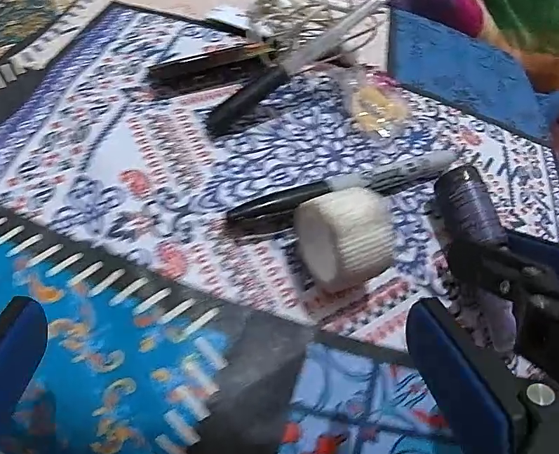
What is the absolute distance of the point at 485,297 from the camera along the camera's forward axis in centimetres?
17.9

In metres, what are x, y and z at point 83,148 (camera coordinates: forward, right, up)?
(0.185, -0.092, 0.036)

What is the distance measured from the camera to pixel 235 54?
0.229 m

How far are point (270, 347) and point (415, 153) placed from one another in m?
0.134

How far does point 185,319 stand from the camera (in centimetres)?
15.7

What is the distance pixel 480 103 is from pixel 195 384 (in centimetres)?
25.1

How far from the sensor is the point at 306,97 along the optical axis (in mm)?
233

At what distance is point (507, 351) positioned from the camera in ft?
0.570

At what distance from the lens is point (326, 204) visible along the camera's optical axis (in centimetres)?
15.6

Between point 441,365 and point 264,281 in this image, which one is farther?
point 264,281

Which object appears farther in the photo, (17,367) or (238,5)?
(238,5)

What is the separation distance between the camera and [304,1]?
11.30 inches

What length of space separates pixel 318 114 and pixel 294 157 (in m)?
0.036

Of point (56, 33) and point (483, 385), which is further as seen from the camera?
point (56, 33)

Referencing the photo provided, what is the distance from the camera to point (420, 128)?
0.240 metres

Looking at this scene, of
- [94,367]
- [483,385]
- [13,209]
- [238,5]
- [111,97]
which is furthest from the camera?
[238,5]

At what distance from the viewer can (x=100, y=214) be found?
171 mm

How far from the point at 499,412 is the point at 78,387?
5.20 inches

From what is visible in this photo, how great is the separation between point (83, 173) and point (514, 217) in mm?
226

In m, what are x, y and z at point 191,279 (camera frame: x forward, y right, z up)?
(0.166, -0.034, -0.021)

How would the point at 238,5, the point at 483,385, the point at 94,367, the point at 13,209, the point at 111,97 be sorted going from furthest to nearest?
the point at 238,5 → the point at 111,97 → the point at 13,209 → the point at 94,367 → the point at 483,385

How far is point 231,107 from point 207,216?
58 millimetres

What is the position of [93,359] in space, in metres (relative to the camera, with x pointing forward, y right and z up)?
(0.141, -0.066, -0.050)
